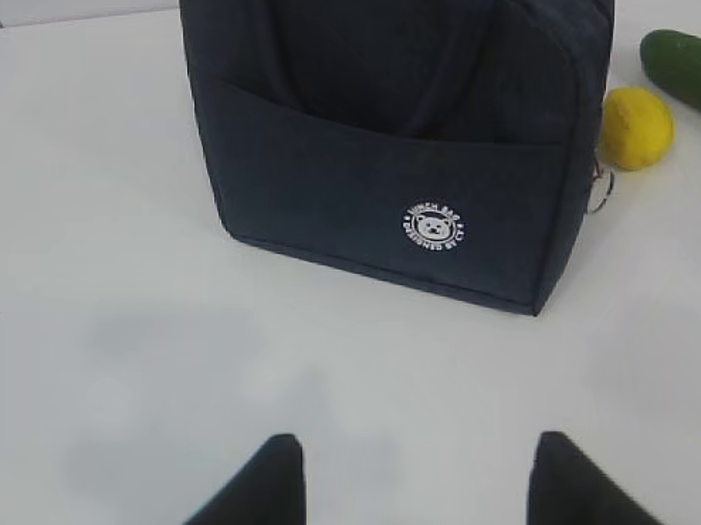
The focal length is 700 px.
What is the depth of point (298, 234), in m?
0.442
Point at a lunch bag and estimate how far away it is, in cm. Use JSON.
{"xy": [389, 124], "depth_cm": 35.2}
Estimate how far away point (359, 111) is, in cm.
35.5
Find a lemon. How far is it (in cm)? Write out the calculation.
Pixel: (636, 126)
Edge pixels: (637, 87), (637, 169)
Apparent span = 169 - 87 = 82 px
True span ~ 6.0 cm
Depth = focal length * true span / apparent span = 700 * 6.0 / 82 = 51.2 cm
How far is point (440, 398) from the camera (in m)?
0.398
